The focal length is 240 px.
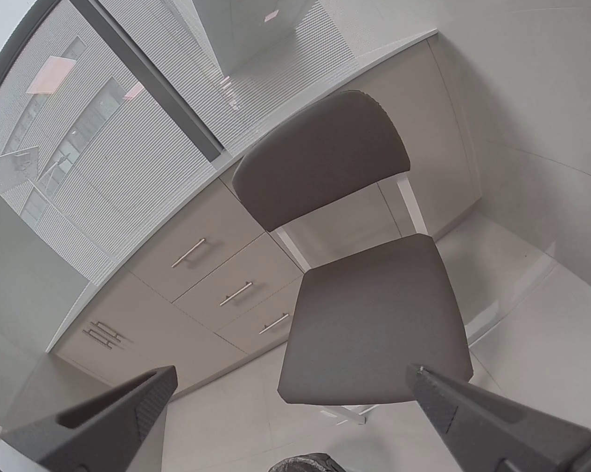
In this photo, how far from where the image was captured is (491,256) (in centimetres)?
79.9

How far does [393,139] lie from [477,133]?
1.761ft

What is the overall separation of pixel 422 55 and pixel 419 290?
67.6 cm

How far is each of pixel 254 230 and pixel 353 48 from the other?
3.267ft

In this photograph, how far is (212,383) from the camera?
115.0 cm

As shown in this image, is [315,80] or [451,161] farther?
[315,80]

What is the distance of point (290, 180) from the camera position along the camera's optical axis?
0.53 meters

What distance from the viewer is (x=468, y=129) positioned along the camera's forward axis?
0.72 meters

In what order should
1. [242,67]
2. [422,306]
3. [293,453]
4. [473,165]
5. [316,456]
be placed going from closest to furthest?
[422,306] < [316,456] < [293,453] < [473,165] < [242,67]

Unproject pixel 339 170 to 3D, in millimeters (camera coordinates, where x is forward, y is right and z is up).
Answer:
(493, 92, 136)

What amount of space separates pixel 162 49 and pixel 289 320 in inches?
49.85

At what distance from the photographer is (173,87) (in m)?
0.87

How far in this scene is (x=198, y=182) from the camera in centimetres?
71.0

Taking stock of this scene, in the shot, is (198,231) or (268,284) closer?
(198,231)

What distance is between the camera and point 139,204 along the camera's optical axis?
3.511ft

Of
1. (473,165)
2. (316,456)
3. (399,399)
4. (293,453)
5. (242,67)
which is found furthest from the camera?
(242,67)

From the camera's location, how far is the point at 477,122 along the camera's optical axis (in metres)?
0.66

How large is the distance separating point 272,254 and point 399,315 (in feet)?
1.54

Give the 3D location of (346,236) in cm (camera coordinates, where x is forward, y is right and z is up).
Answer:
(82.4, 17.7, 0.1)

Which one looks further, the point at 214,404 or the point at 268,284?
the point at 214,404

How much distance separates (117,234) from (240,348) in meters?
0.89

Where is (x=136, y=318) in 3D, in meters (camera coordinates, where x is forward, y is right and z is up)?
(0.795, -0.617, -0.315)

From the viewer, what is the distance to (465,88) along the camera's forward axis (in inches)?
24.03
